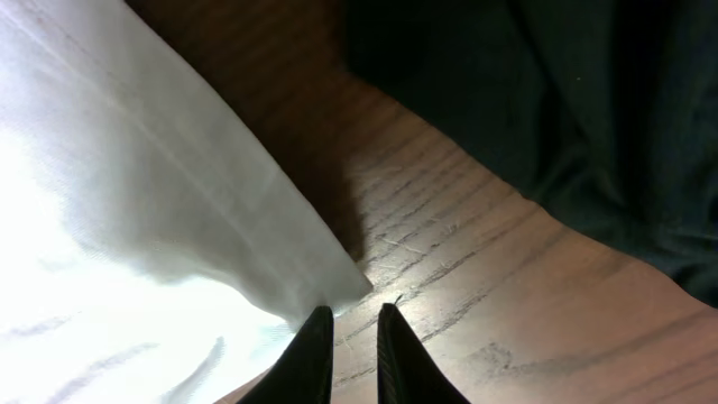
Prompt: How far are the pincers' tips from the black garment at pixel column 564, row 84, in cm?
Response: 8.0

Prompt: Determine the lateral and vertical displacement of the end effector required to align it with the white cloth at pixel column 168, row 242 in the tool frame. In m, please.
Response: 0.049 left, 0.021 up

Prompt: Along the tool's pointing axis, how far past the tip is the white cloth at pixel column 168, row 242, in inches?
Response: 0.4

